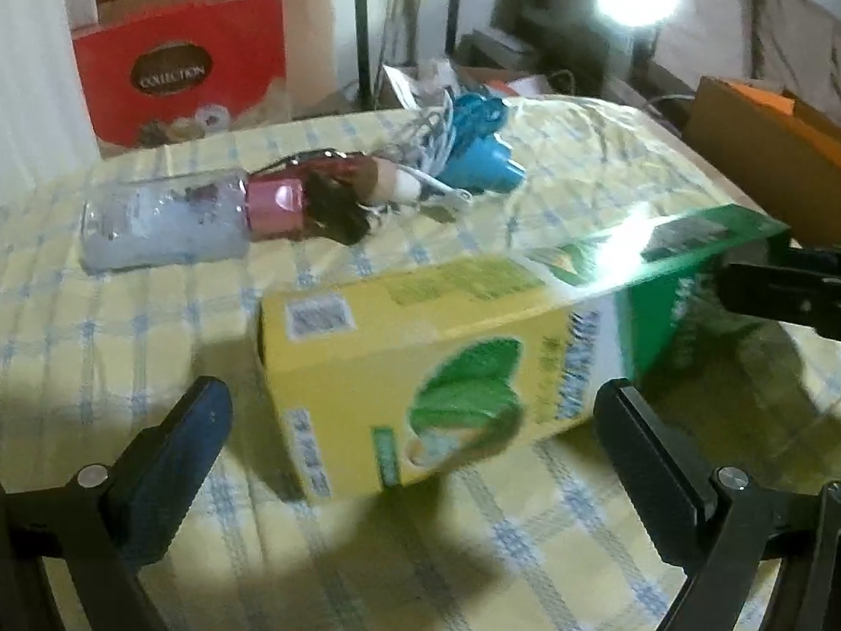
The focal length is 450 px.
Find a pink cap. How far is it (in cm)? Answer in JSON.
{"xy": [275, 202], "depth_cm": 21.5}
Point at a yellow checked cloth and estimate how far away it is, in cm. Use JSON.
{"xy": [496, 592], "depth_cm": 11.2}
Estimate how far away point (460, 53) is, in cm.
109.0
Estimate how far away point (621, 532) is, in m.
0.124
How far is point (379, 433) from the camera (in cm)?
11.6
